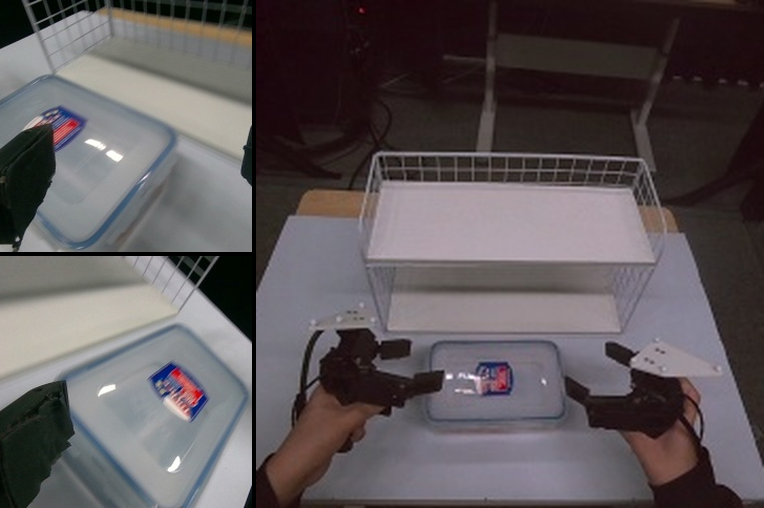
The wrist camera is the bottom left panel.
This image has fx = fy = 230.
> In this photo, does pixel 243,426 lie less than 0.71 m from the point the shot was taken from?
yes
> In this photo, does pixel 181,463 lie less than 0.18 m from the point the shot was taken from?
no
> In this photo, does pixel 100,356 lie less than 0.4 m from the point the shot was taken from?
yes
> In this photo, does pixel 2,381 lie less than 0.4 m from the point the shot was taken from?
yes
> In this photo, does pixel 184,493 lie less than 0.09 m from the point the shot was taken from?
no
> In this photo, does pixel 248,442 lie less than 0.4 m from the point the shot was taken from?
yes
